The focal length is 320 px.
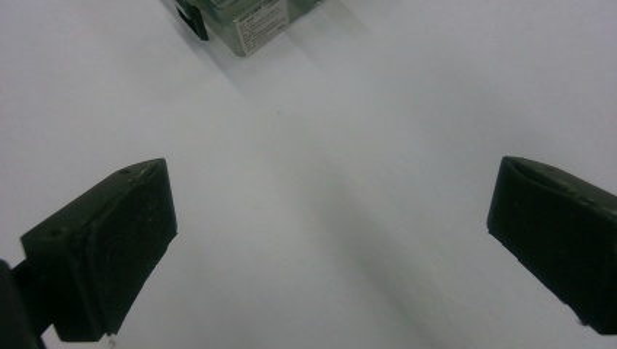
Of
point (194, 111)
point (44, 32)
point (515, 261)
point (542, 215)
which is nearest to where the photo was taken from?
point (542, 215)

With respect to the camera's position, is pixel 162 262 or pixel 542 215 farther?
pixel 162 262

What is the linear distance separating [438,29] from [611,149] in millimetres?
116

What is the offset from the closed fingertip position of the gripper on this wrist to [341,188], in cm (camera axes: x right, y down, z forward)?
(0.9, 0.1, 5.8)

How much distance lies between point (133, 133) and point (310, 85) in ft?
0.358

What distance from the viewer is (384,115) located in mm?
182

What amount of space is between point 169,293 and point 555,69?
0.817 ft

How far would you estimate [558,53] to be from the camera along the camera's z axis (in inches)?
7.43

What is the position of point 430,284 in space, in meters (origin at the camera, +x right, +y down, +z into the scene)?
(0.059, 0.053, 0.153)

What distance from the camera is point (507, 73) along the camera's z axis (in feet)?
0.611

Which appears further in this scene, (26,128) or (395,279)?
(26,128)

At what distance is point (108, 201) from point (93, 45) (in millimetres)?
195

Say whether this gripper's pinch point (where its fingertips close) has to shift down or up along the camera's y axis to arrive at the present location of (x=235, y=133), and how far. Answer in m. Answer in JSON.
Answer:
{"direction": "up", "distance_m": 0.030}

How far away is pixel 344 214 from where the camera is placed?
166 mm

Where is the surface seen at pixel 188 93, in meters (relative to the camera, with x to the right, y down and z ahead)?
(-0.073, -0.049, 0.192)

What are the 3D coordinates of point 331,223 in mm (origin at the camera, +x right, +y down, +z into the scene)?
(12, 25, 164)

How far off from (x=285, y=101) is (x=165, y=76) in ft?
0.258

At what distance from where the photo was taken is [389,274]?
15.5 cm

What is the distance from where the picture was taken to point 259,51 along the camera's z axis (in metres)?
0.199

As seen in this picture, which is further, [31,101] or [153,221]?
[31,101]

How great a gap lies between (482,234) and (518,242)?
0.092 m

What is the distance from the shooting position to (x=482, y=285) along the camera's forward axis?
15.1 centimetres

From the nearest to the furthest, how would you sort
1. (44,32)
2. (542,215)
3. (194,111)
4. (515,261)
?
(542,215) < (515,261) < (194,111) < (44,32)

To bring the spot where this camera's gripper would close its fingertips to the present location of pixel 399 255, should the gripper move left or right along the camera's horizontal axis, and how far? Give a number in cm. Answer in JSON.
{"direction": "right", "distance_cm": 3.7}

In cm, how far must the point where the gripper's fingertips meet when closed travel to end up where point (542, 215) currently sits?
6.1

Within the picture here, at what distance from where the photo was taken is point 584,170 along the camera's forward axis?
0.166 m

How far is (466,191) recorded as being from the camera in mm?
166
